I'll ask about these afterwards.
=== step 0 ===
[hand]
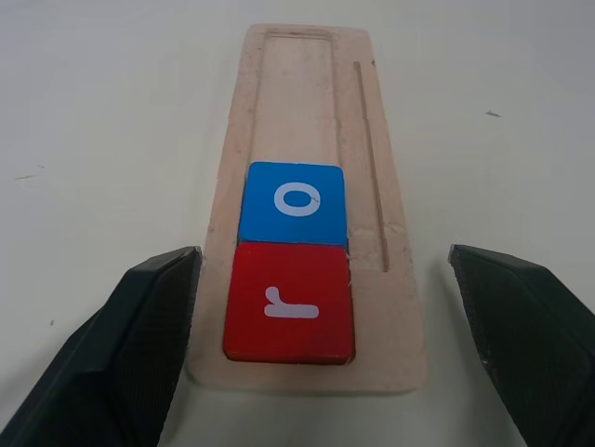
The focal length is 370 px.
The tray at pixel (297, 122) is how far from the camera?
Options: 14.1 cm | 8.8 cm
14.1 cm
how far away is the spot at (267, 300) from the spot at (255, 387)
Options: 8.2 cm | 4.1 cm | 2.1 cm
2.1 cm
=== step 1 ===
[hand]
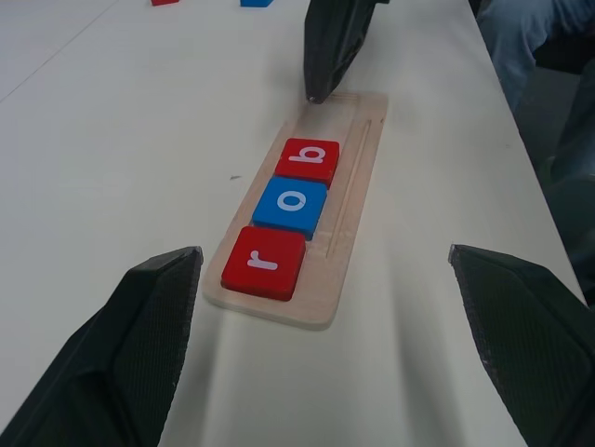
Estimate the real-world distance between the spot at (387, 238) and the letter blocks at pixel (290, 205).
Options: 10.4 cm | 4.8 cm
4.8 cm
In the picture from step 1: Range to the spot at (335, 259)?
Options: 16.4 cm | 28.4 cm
16.4 cm
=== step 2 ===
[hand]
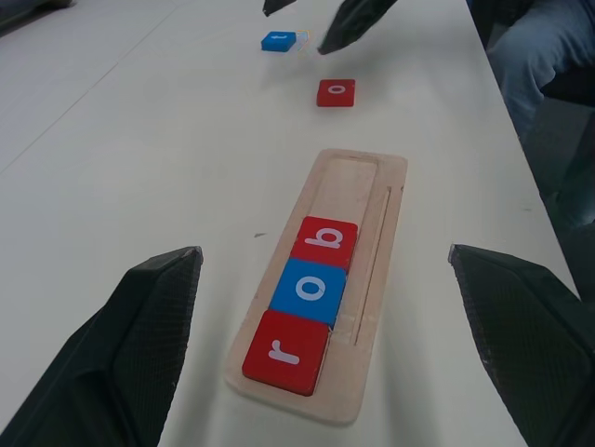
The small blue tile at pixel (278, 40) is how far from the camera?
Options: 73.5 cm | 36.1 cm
36.1 cm
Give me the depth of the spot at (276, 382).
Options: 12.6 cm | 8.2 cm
12.6 cm
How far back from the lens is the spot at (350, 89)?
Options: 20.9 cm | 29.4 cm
29.4 cm
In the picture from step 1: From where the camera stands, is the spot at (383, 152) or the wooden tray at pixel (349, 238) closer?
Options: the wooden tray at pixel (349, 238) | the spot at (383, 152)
the wooden tray at pixel (349, 238)
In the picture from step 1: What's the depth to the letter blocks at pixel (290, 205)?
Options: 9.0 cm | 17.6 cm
17.6 cm
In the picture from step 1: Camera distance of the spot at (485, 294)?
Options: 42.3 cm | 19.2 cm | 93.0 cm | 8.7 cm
8.7 cm
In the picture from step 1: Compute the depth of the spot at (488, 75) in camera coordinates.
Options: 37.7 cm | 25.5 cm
25.5 cm
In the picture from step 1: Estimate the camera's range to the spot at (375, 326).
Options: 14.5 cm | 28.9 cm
14.5 cm
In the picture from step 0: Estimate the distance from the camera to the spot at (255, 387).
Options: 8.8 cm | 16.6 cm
8.8 cm
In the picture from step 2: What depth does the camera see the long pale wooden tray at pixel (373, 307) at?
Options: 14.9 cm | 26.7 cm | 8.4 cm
14.9 cm
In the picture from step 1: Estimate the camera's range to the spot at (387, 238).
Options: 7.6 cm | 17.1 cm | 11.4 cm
17.1 cm
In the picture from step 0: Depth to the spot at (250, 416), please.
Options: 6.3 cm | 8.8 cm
8.8 cm
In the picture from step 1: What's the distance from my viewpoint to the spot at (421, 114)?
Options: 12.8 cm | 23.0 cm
23.0 cm
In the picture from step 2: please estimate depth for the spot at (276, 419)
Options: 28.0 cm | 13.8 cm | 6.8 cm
13.8 cm
